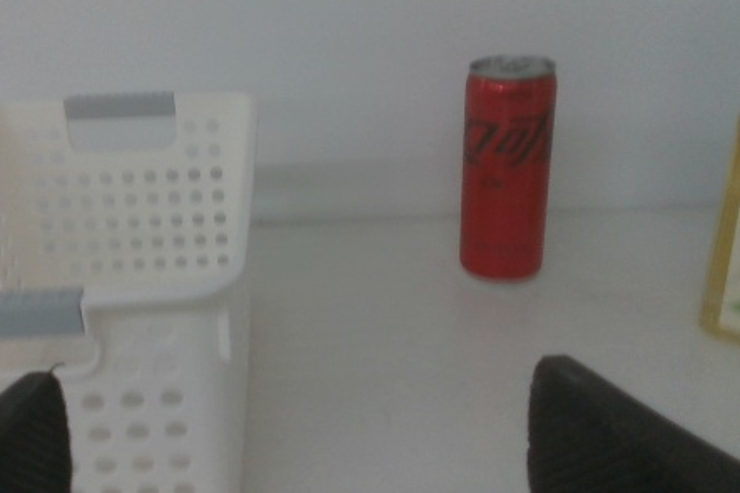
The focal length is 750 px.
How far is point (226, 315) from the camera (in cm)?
25.3
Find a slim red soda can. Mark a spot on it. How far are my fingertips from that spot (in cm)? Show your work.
Where the fingertips would meet: pixel (307, 410), depth ≈ 11.9 cm
Slim red soda can: pixel (511, 87), depth ≈ 45.7 cm
Forward = object depth - fingertip depth = 45.7 - 11.9 = 33.8 cm
Right of the fingertips ≈ 13.4 cm
Down from the fingertips ≈ -11.3 cm
Straight-line distance = √(forward² + right² + down²) = √(33.8² + 13.4² + (-11.3)²) = 38.1 cm
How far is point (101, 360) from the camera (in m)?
0.26
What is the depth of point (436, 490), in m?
0.36
